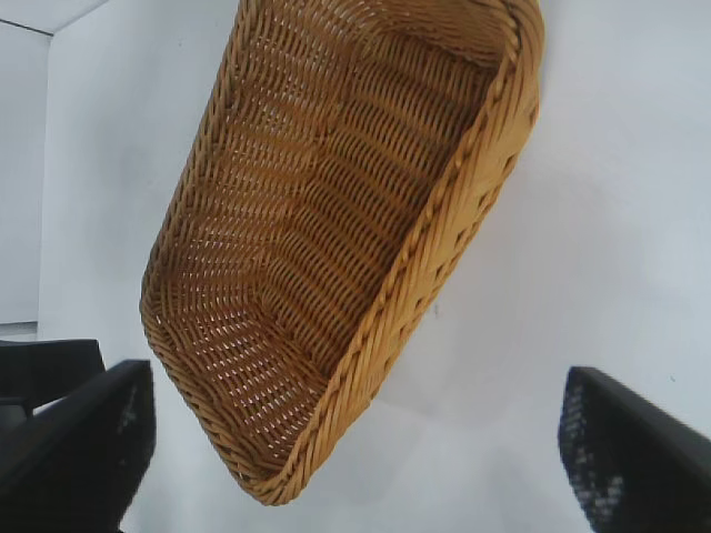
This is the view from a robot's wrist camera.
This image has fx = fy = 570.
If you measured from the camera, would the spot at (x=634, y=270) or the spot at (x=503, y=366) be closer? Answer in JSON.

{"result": "spot at (x=634, y=270)"}

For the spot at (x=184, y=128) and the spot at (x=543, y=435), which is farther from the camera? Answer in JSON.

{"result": "spot at (x=184, y=128)"}

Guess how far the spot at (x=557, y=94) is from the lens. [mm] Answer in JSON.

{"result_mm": 284}

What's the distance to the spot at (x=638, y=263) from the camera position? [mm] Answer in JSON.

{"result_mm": 262}

